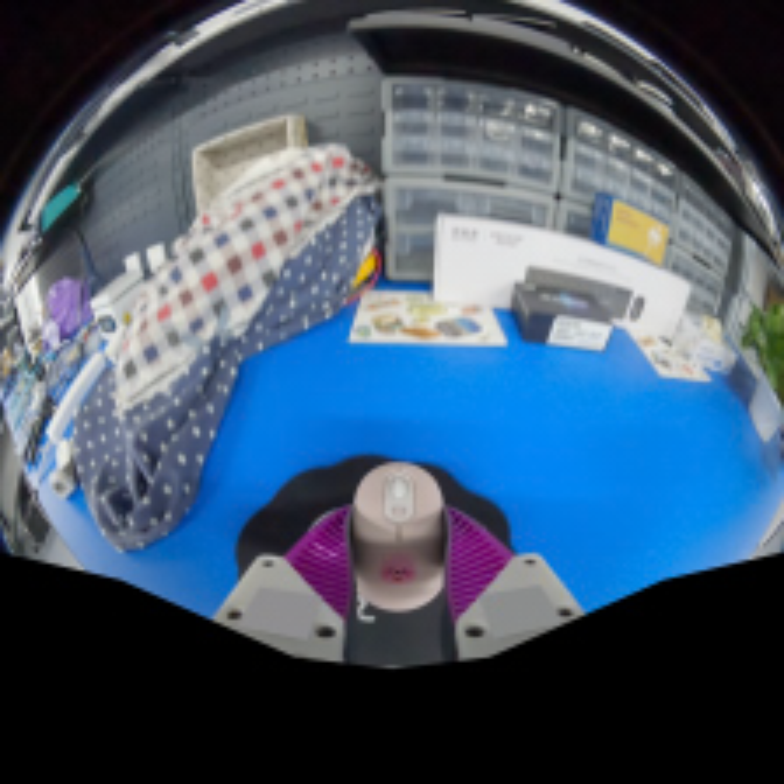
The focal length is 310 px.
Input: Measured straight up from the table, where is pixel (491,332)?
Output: around 0 cm
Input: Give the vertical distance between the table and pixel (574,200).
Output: around 20 cm
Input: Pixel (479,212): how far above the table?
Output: around 15 cm
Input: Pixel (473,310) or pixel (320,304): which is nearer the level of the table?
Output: pixel (473,310)
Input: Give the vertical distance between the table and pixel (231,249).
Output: around 15 cm
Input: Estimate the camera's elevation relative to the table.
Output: around 23 cm
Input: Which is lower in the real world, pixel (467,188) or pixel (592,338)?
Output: pixel (592,338)
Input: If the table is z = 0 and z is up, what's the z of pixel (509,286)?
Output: around 4 cm
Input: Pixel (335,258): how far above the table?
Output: around 9 cm
